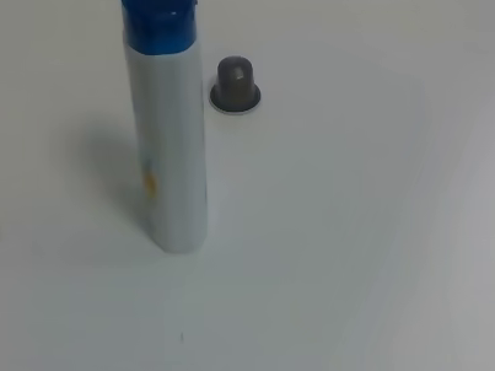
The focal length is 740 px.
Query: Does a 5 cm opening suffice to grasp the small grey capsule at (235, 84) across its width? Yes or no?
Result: Yes
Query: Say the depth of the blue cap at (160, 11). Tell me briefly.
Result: The blue cap at (160, 11) sits about 31 cm away.
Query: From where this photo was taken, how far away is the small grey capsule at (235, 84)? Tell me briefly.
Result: Roughly 50 cm.
